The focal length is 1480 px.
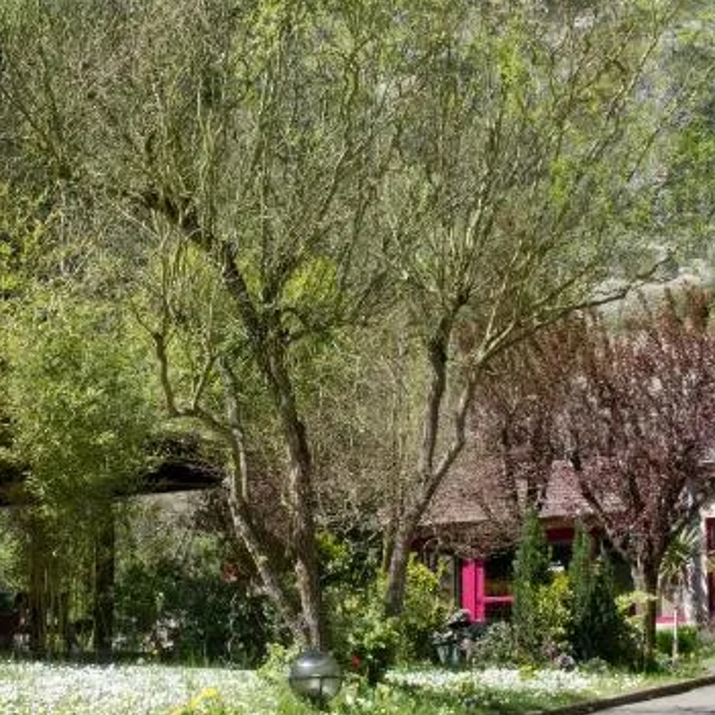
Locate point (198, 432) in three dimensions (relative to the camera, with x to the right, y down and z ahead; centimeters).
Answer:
(-223, 106, 2070)

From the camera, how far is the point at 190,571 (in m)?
22.5

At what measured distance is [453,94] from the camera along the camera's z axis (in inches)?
611

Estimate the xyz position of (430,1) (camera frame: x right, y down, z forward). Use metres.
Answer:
(0.72, -3.51, 14.89)

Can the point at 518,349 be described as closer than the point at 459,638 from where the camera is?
No

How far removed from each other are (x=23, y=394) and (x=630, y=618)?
10730 millimetres

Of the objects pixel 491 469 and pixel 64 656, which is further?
pixel 491 469

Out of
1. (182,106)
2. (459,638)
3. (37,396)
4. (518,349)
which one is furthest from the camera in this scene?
(518,349)

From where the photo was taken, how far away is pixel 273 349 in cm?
1476

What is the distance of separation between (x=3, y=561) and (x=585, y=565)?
10929 mm

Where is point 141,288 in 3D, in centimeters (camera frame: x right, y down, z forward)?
(-224, -72, 1540)

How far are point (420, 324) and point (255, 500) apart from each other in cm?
727

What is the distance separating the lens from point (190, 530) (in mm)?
27438

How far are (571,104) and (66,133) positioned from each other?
5.28 meters

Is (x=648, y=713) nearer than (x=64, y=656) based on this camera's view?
Yes

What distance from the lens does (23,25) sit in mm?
14785

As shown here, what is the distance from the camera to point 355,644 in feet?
46.8

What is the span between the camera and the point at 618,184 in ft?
54.3

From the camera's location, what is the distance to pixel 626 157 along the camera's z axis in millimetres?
16522

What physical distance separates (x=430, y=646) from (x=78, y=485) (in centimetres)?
632

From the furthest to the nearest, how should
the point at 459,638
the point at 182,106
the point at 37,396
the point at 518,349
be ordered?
the point at 518,349 → the point at 459,638 → the point at 37,396 → the point at 182,106

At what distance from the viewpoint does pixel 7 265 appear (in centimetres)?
2412

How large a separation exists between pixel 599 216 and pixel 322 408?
8.81 m
